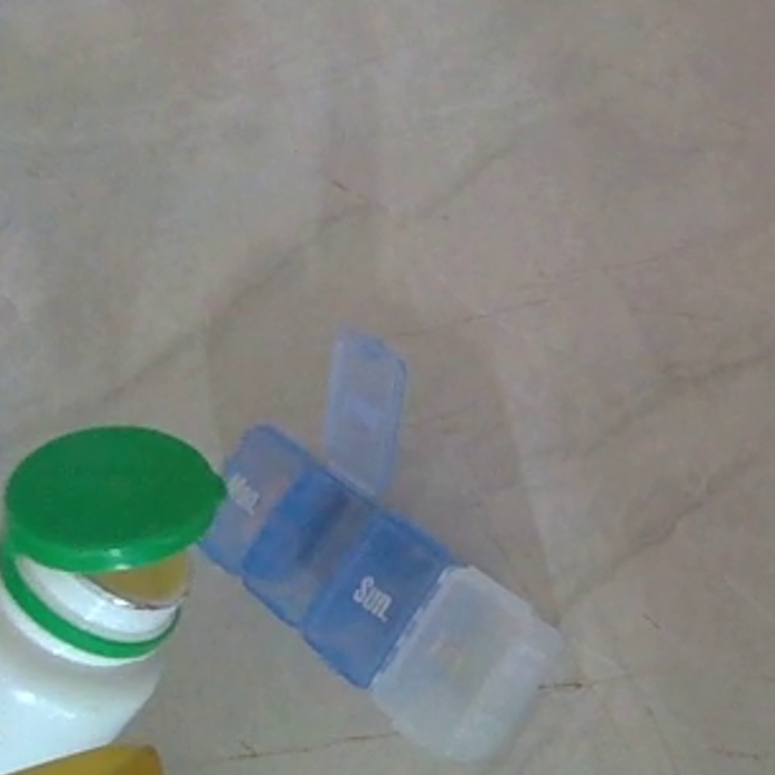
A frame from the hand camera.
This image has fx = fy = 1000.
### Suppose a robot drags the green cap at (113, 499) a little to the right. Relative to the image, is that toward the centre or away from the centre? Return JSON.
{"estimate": "toward the centre"}

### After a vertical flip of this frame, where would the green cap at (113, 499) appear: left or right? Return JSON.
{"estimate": "left"}

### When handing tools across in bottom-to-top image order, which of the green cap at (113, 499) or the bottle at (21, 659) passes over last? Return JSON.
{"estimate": "the green cap"}

